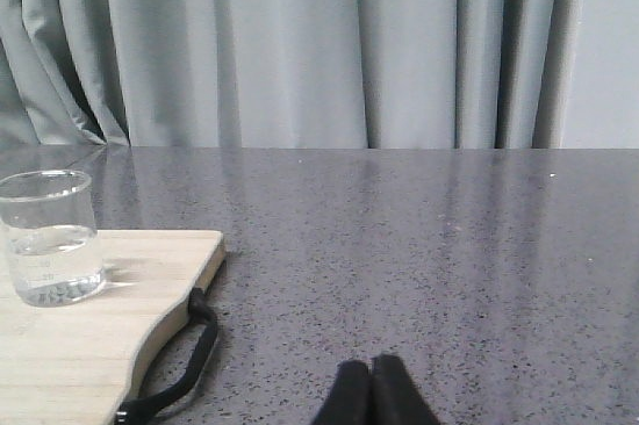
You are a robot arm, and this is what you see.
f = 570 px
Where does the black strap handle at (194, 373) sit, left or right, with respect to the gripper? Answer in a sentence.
The black strap handle at (194, 373) lies to the gripper's left.
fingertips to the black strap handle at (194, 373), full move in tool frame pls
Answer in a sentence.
Move the gripper 82 mm to the left, 76 mm down and 128 mm forward.
